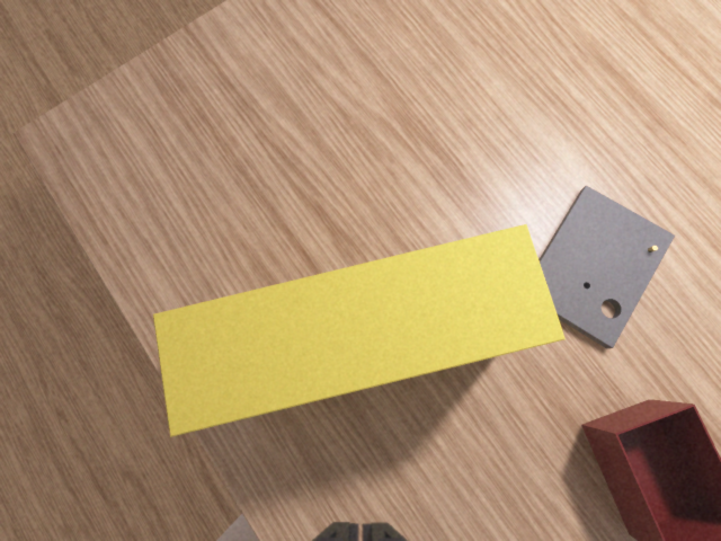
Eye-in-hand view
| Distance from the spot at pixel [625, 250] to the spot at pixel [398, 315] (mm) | 278 |
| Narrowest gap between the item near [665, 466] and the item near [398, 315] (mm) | 96 |
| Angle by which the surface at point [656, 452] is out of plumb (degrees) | 90 |
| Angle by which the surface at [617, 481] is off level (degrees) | 90 |
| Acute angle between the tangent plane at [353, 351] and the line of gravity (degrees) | 90 |
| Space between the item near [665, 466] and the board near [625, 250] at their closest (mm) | 54 |
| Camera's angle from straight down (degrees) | 12 |
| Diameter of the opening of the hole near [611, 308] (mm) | 19 |
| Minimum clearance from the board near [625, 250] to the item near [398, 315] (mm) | 31 |
